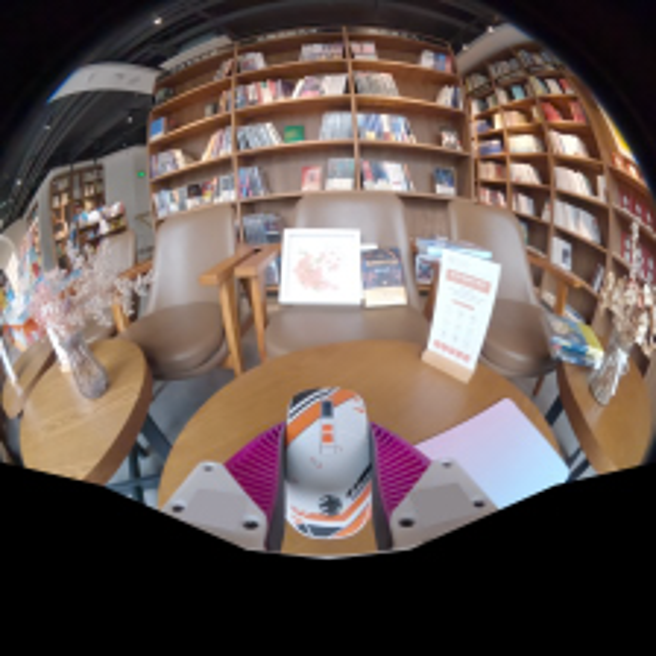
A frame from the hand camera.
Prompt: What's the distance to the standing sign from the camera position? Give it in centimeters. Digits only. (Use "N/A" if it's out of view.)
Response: 37.7

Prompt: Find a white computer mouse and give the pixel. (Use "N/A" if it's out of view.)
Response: (329, 458)

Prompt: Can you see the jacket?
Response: Nope.

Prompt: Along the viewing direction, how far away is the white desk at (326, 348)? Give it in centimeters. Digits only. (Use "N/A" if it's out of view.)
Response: N/A

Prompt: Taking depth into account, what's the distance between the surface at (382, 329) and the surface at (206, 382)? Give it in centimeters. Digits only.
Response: 95.2

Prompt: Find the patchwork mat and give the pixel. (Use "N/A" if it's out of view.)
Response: N/A

